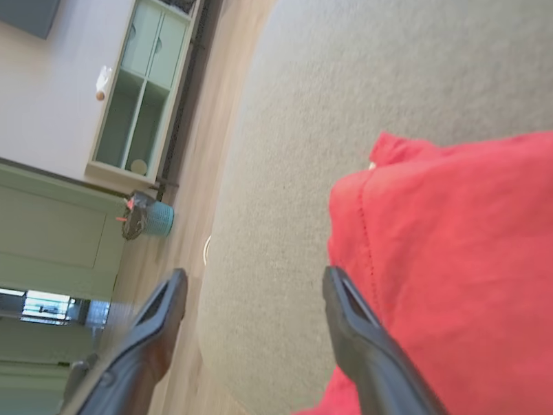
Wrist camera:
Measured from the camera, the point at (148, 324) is 8.3 centimetres away.
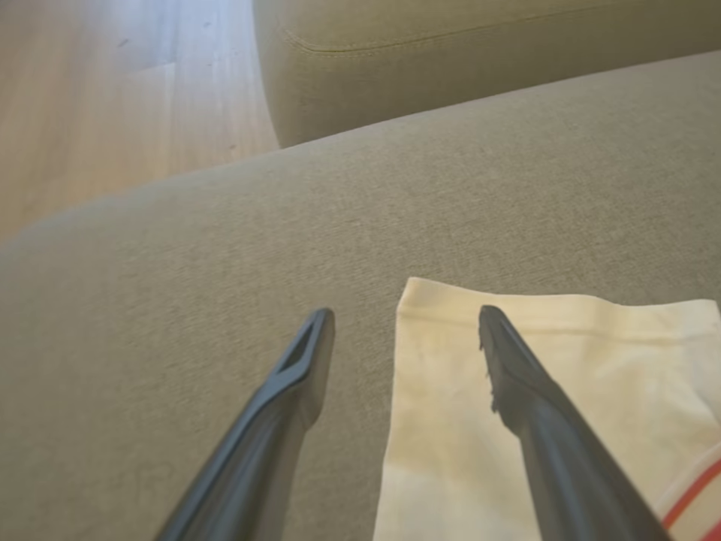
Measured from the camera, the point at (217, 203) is 23.1 centimetres away.
